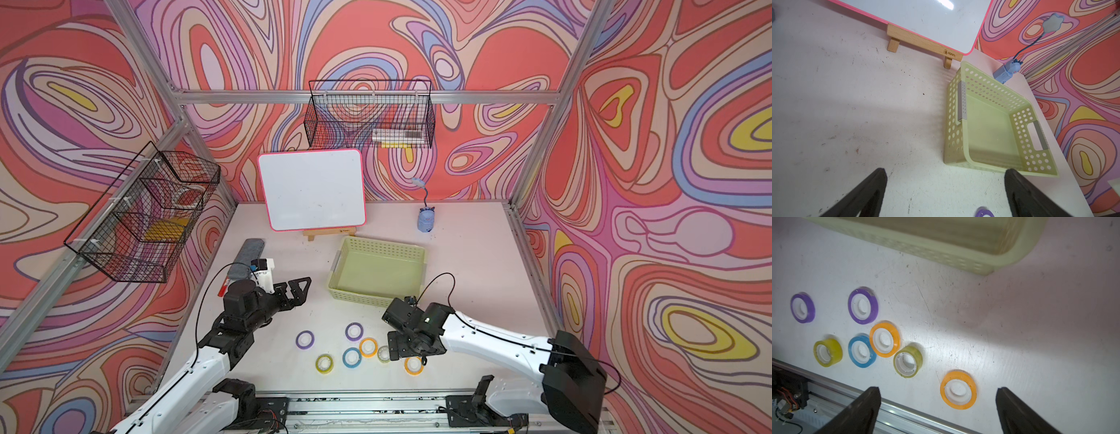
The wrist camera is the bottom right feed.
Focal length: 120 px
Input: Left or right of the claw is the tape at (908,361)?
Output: left
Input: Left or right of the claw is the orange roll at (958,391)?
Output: right
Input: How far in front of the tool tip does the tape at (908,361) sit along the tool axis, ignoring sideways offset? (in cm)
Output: 9.8 centimeters
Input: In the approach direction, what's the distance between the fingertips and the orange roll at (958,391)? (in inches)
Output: 2.7 inches
